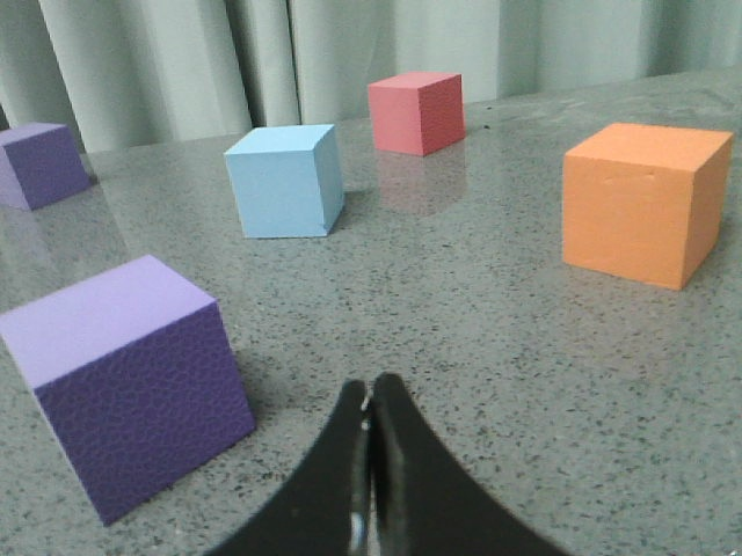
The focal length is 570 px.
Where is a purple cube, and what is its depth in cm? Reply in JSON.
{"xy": [122, 353], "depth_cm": 18.3}
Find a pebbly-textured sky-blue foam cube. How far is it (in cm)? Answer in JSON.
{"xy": [284, 168], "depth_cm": 36.6}
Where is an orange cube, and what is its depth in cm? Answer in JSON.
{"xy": [642, 184], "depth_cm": 26.4}
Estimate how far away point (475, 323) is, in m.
0.273
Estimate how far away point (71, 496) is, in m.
0.209
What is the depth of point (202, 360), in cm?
20.2
